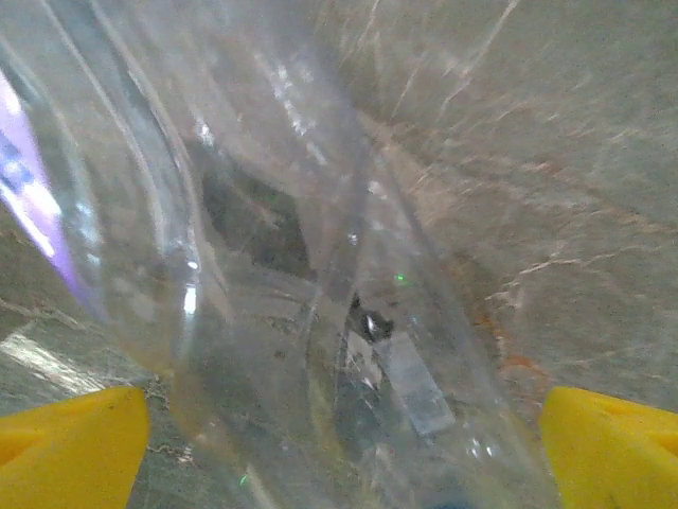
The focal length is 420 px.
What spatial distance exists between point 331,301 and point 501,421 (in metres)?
0.06

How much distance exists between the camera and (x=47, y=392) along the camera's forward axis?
0.353 ft

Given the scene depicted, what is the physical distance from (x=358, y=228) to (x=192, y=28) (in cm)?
6.1

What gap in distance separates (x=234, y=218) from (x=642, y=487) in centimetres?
9.5

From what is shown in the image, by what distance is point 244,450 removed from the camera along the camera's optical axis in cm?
11.5

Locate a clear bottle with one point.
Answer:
(265, 265)

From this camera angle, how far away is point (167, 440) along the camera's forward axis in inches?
4.44

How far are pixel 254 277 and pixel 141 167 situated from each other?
0.04 m

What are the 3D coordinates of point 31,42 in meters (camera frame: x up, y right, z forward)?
(0.047, -0.070, 0.092)

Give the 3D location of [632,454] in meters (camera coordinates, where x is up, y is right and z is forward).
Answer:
(-0.033, 0.047, 0.066)

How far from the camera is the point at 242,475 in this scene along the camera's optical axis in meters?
0.12

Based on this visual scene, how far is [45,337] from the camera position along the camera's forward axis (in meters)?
0.10

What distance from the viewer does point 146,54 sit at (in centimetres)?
9.5

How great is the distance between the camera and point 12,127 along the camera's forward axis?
9.5 centimetres

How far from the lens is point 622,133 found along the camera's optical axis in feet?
0.35
